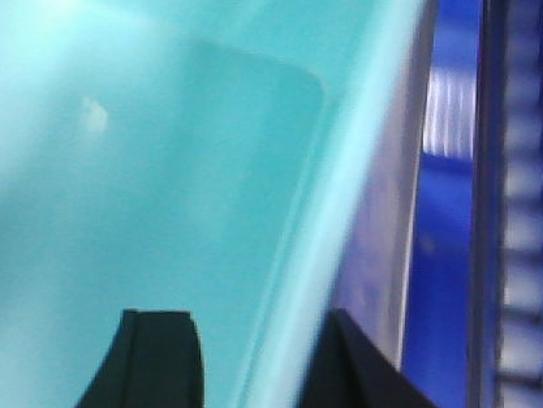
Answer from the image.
Tell me if the point at (119,343) is beyond 7 centimetres from the camera.
=> Yes
Tell me if the point at (490,404) is beyond 26 centimetres from the camera.
=> Yes
Tell me if the point at (516,12) is beyond 29 centimetres from the camera.
=> Yes
Tell me if the point at (129,248) is beyond 13 centimetres from the camera.
=> Yes
